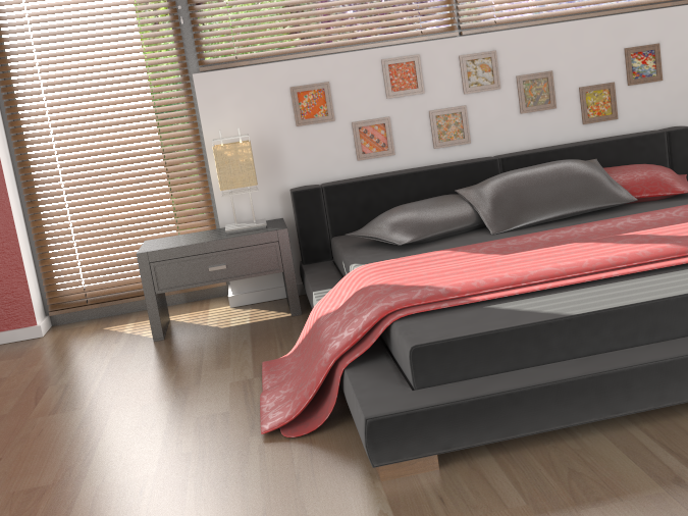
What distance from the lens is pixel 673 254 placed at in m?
2.91

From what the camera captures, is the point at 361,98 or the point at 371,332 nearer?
the point at 371,332

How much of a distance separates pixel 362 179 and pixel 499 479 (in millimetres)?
2446

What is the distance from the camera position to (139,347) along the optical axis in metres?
4.23

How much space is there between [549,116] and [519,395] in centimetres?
271

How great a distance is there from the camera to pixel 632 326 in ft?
8.38

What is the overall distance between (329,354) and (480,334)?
557mm

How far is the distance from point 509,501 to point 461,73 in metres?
2.95

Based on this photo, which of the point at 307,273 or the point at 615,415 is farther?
the point at 307,273

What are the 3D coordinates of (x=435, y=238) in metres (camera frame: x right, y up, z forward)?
(0.41, 0.09, 3.97)

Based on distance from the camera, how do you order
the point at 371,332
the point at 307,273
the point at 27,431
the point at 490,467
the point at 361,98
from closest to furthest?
1. the point at 490,467
2. the point at 371,332
3. the point at 27,431
4. the point at 307,273
5. the point at 361,98

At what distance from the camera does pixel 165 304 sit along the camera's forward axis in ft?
15.1

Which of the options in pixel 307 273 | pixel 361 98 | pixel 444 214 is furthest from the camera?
pixel 361 98

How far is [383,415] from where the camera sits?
2358mm

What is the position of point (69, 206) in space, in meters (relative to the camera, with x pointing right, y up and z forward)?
(-1.44, 0.27, 4.83)

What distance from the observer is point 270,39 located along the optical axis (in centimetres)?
482

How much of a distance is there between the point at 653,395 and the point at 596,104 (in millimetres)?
2701

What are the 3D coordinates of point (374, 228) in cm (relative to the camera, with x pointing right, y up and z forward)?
(14, 13, 408)

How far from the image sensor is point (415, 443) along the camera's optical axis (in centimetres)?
237

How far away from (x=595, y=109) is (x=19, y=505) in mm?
3474

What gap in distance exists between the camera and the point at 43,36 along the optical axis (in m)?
4.67

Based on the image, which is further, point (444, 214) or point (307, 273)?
point (307, 273)

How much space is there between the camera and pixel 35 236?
485cm
